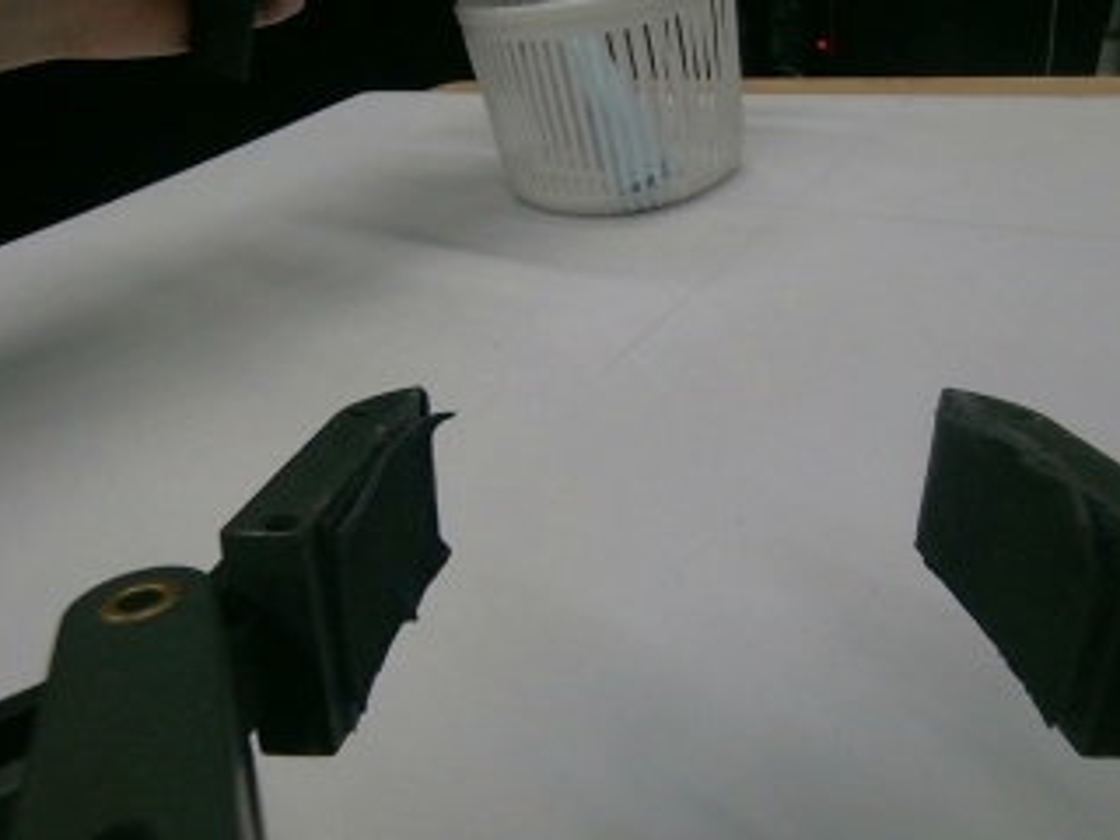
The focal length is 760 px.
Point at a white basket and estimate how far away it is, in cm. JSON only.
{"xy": [610, 82], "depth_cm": 31.7}
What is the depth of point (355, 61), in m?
0.87
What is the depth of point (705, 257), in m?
0.31
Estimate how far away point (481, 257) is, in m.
0.35
